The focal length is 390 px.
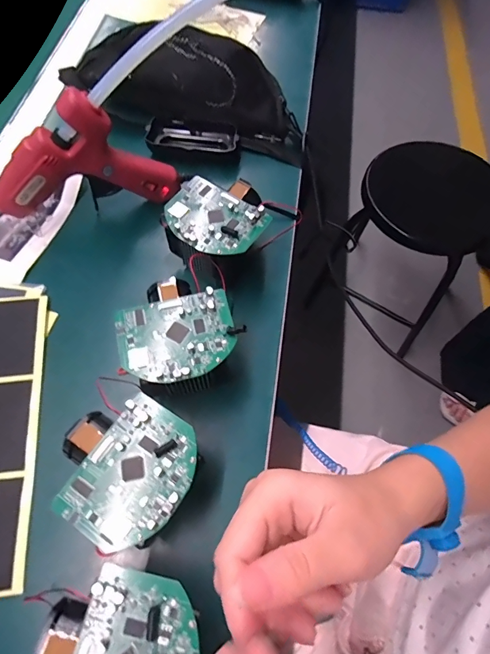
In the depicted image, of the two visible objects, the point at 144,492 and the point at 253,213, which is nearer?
the point at 144,492

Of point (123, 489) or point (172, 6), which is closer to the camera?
point (123, 489)

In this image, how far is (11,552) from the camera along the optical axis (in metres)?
0.297

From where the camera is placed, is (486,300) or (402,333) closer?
(402,333)

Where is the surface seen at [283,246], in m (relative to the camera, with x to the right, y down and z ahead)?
(0.043, -0.090, 0.433)

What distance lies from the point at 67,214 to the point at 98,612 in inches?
15.26

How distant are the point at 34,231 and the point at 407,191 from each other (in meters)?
1.028

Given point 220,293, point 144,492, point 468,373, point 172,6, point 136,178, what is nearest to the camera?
point 144,492

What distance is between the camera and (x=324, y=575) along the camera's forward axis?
14.6 cm

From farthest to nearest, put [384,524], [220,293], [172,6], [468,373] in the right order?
1. [468,373]
2. [172,6]
3. [220,293]
4. [384,524]

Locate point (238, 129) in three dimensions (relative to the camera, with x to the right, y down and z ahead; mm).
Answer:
(-8, -250, 492)

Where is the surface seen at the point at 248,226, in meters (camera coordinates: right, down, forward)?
(0.003, -0.094, 0.362)

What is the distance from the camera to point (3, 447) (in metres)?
0.328

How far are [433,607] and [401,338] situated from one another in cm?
83.6

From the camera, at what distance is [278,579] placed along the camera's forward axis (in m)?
0.140

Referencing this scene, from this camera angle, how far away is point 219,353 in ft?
1.004

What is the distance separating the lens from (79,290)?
1.345ft

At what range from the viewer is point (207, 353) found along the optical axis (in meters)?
0.305

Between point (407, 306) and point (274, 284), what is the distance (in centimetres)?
106.7

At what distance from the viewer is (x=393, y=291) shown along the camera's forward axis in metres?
1.345

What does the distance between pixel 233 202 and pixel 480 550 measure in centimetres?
35.6

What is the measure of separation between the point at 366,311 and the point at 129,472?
90.8 cm

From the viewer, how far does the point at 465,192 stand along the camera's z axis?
1.026 metres
